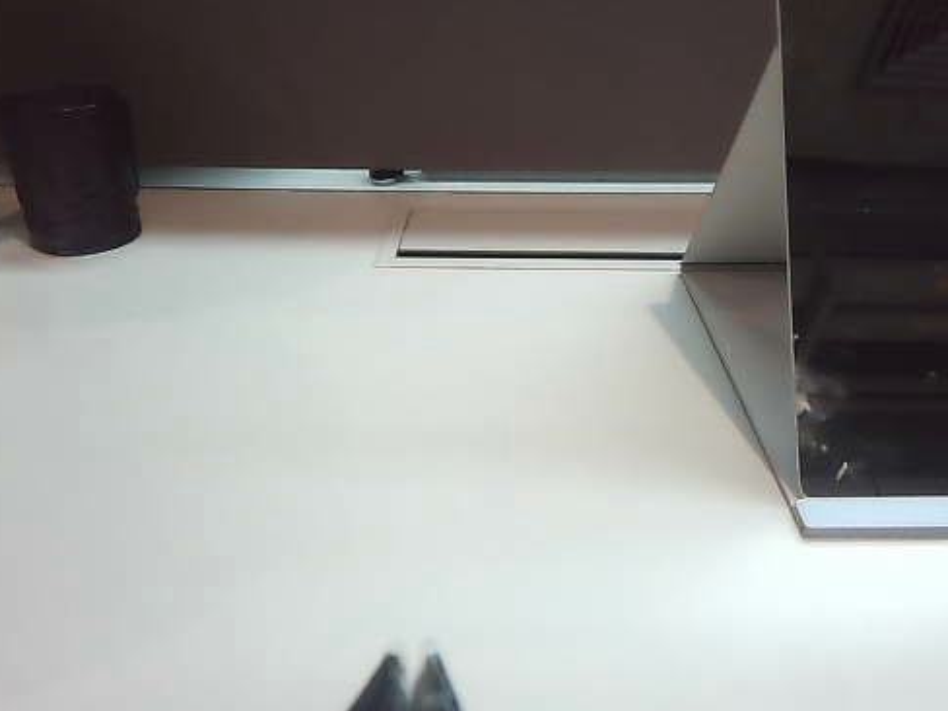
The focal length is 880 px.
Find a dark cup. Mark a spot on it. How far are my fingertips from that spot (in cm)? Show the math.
Where the fingertips would meet: at (413, 693), depth: about 9.5 cm
Dark cup: at (70, 169), depth: about 58.9 cm
Forward = object depth - fingertip depth = 58.9 - 9.5 = 49.4 cm
Right of the fingertips: about -27.6 cm
Down from the fingertips: about -15.1 cm
Total distance = sqrt(forward^2 + right^2 + down^2) = sqrt(49.4^2 + (-27.6)^2 + (-15.1)^2) = 58.6 cm
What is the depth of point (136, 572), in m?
0.335
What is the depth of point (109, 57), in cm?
67.2
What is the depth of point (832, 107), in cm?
38.5
